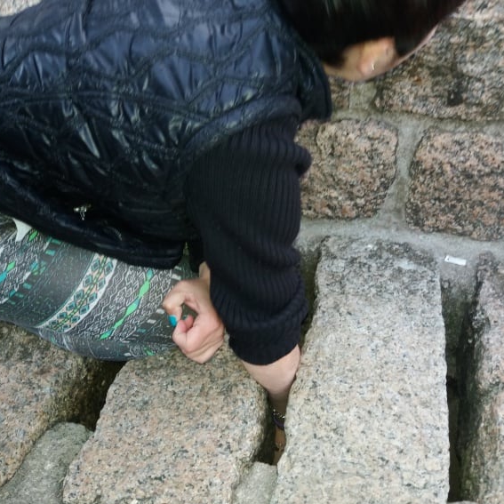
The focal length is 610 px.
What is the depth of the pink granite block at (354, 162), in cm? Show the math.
Opposite edges: (347, 118), (347, 219)
Actual span ~ 21.2 cm
Span in the image = 219 - 118 = 101 px
Depth = focal length * actual span / span in the image = 610 * 21.2 / 101 = 128.0 cm
